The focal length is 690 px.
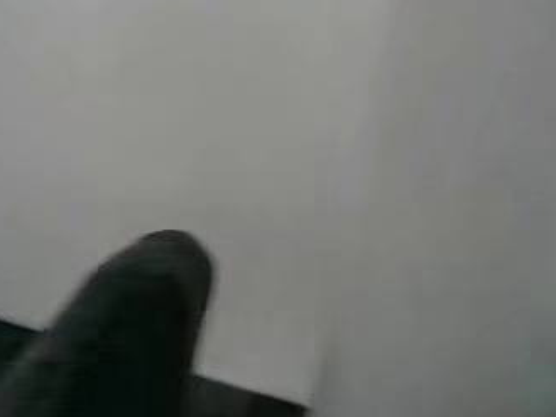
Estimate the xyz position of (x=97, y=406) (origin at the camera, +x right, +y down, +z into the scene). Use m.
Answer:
(-0.017, 0.018, 0.065)

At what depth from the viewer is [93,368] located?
6.8 cm

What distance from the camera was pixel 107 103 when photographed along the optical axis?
0.393 meters

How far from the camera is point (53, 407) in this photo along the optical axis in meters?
0.063

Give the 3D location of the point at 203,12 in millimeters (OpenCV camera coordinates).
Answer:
(-38, -101, 354)

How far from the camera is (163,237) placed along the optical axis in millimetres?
94

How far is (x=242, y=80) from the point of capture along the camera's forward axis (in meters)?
0.365

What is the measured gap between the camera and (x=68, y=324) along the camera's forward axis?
0.073 meters

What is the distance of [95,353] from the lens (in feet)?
0.227

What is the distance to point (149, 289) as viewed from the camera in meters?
0.080

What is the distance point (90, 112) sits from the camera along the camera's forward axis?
0.398 metres
